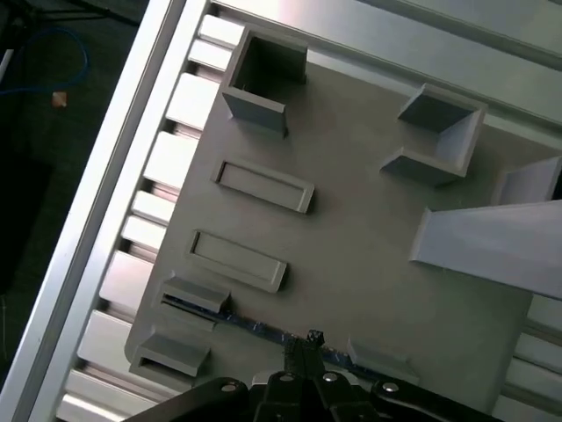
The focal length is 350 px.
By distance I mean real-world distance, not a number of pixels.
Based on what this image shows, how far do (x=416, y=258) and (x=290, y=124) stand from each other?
10.8cm

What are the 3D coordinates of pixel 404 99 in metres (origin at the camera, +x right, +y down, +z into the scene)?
(0.075, -0.069, 0.207)

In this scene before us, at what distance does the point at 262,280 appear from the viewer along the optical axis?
194 mm

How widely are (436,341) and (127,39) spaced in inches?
48.43

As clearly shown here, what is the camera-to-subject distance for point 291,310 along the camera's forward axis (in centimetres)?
20.5

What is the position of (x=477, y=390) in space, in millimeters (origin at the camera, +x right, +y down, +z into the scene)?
(116, 103, 202)

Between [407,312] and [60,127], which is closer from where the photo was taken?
[407,312]

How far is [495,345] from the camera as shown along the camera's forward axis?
202 mm

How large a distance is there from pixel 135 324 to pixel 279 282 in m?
0.092

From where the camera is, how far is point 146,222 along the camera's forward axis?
0.712ft

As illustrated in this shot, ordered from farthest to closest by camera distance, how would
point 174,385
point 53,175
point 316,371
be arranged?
point 53,175 > point 174,385 > point 316,371

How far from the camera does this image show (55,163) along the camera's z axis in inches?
42.67

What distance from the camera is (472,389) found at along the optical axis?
202 mm

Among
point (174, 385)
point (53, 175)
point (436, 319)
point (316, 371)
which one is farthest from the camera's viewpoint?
point (53, 175)

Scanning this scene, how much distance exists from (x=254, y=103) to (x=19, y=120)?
1252 millimetres

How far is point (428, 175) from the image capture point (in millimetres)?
183

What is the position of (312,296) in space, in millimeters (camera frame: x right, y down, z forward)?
(19, 48, 205)

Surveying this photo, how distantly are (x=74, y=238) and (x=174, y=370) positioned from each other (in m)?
0.104

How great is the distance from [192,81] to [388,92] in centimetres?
12.1

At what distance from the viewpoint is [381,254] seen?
0.671 ft

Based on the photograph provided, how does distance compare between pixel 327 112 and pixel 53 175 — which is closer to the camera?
pixel 327 112

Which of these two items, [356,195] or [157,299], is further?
[356,195]

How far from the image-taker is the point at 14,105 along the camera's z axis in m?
1.091
